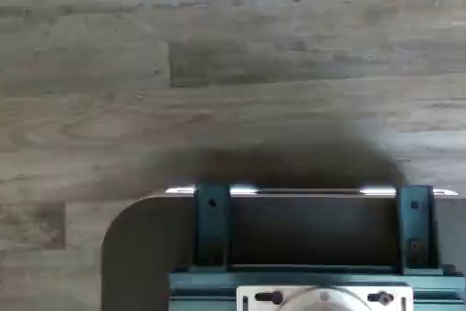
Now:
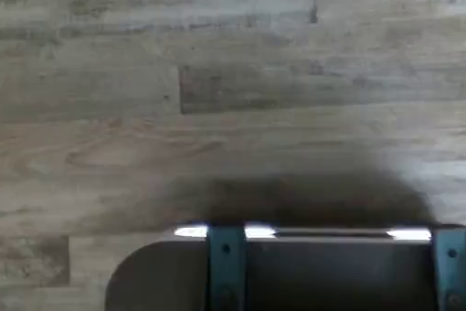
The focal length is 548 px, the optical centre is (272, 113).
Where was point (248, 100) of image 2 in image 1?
[235, 74]
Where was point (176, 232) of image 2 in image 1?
[166, 191]
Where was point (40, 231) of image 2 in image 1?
[38, 198]
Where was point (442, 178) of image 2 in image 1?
[416, 148]
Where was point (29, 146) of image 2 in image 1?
[27, 118]
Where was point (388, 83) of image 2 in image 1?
[367, 59]
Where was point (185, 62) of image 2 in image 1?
[174, 39]
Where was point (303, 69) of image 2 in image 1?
[287, 45]
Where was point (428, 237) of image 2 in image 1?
[393, 191]
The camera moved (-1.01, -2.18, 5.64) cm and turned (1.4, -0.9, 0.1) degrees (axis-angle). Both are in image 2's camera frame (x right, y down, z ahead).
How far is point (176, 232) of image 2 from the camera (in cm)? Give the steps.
Same point in image 1: (166, 191)
Lens distortion: small
Without the rotation = (166, 191) rotated by (-1.4, 0.9, -0.1) degrees = (175, 205)
Disparity in y = 205 - 232 = -27 px
Pixels from centre = 205 - 113 = 92 px
Depth = (focal length * move down - pixels from centre * move ahead) / disparity = (548 * (-2.18) - 92 * 5.64) / (-27) = (-1194.64 - 518.88) / (-27) = -1713.52 / (-27) = 63.5 cm
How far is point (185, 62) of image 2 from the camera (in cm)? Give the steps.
Same point in image 1: (174, 39)
Lens distortion: small
Without the rotation = (174, 39) rotated by (-1.4, 0.9, -0.1) degrees = (183, 53)
Disparity in y = 53 - 62 = -9 px, too small to triangulate
Estimated depth: about 94.2 cm
